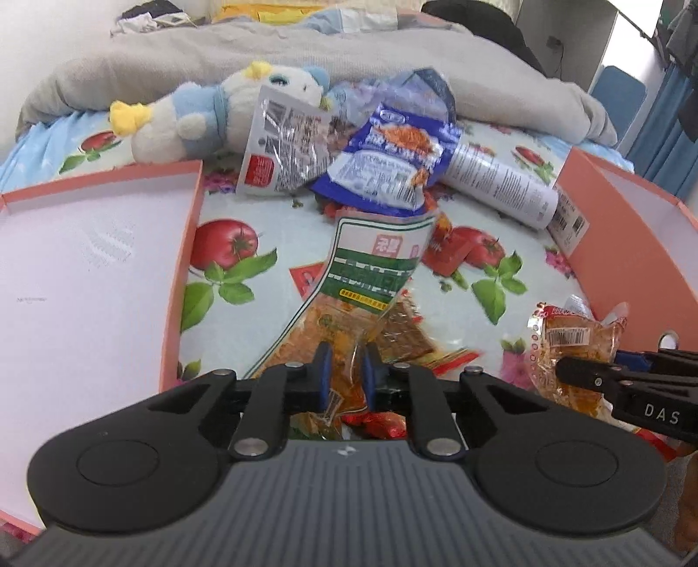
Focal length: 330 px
Depth reading at the surface at (482, 424)? No need to be exact. Tell me briefly.
Answer: The surface at (482, 424) sits 3 inches from the camera.
Work out how far the surface at (203, 100) is from the camera's viewpoint. No need to be exact. Answer in a sentence.
Answer: From where the picture was taken, the surface at (203, 100) is about 11 inches away.
Let me know the depth of the surface at (229, 235). No need to be exact. Tell me briefly.
Answer: The depth at the surface at (229, 235) is 11 inches.
Distance between the surface at (229, 235) and the surface at (203, 100) please
No need to be exact. Answer in a sentence.
Answer: The segment joining the surface at (229, 235) and the surface at (203, 100) has a length of 6 inches.
Measure the straight-line distance from the surface at (306, 497) to the surface at (467, 174). No need to be exact. Answer in a sentence.
Answer: As the crow flies, the surface at (306, 497) to the surface at (467, 174) is 15 inches.
how far away is the surface at (363, 235) from the camera in this shot
No need to be exact. Answer in a sentence.
Answer: The distance between the lens and the surface at (363, 235) is 6 inches.
What distance is the surface at (467, 174) from the camera at? No need to be exact. Answer in a sentence.
Answer: The estimated depth of the surface at (467, 174) from the camera is 14 inches.
